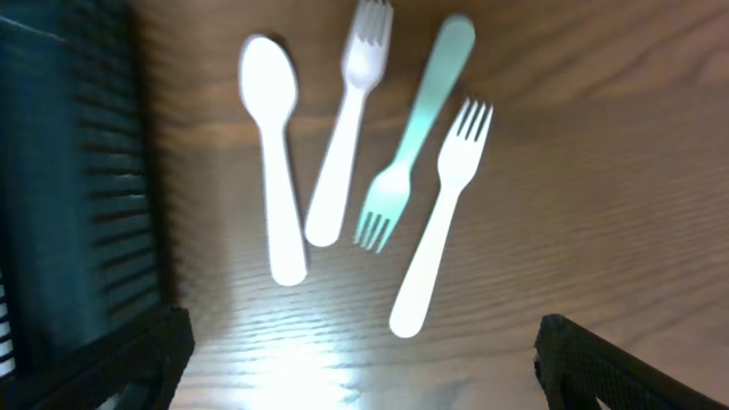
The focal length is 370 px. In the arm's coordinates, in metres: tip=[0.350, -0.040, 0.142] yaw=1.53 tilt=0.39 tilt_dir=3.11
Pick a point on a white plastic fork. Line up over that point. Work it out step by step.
White plastic fork: pixel (459, 158)
Spot straight below the gripper: (363, 245)
Gap right in the picture ≈ 0.063 m
Gap up in the picture ≈ 0.060 m
Picture right, in the arm's axes = (cos(yaw), sin(yaw)) = (cos(1.53), sin(1.53)) = (0.041, 0.999)
Picture up, in the arm's axes = (-sin(yaw), cos(yaw)) = (-0.999, 0.041)
Move = gap right × picture right + gap up × picture up = 0.063 × (0.041, 0.999) + 0.060 × (-0.999, 0.041) = (-0.057, 0.065) m
Target = tip + move = (0.350, -0.040) + (-0.057, 0.065) = (0.293, 0.025) m
Length of the move = √((-0.057)² + 0.065²) = 0.086 m
Lined up before moving (within 0.02 m)? 0.086 ≥ 0.02, so no
